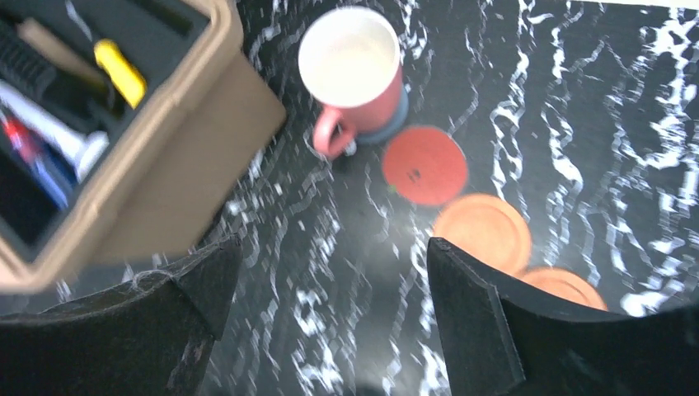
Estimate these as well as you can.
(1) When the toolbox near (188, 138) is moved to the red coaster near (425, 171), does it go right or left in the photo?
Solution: right
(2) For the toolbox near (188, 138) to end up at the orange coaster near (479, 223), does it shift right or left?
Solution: right
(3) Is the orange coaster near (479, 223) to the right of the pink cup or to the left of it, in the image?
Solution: right
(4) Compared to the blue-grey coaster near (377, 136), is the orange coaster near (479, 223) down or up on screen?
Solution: down
